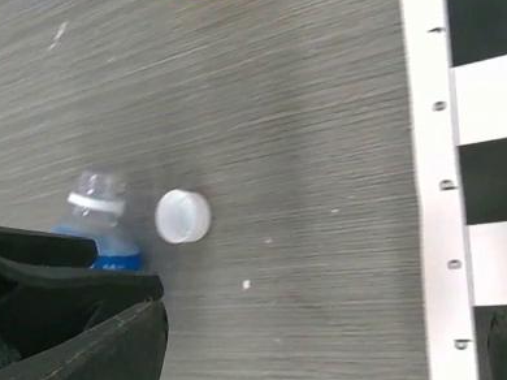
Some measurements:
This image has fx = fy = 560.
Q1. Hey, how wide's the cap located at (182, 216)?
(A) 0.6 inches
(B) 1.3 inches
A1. B

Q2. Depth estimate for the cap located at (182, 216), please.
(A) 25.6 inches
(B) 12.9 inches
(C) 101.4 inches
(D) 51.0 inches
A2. B

